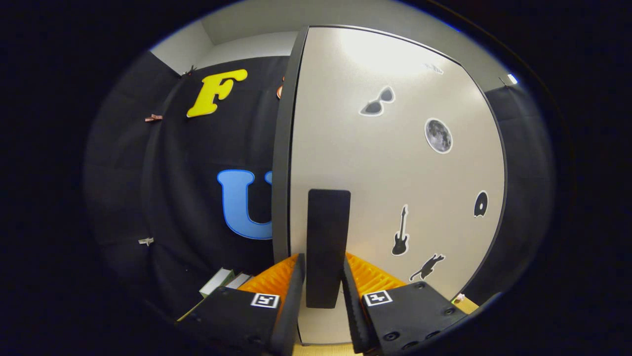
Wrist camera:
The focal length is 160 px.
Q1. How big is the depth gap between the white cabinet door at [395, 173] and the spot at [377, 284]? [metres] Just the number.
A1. 0.058

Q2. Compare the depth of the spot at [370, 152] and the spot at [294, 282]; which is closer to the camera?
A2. spot at [294, 282]

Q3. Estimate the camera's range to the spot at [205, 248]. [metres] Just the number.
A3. 0.524

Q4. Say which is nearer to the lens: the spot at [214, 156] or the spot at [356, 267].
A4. spot at [356, 267]

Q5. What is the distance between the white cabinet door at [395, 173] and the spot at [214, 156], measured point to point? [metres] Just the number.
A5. 0.635

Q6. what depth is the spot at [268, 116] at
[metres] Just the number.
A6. 0.558

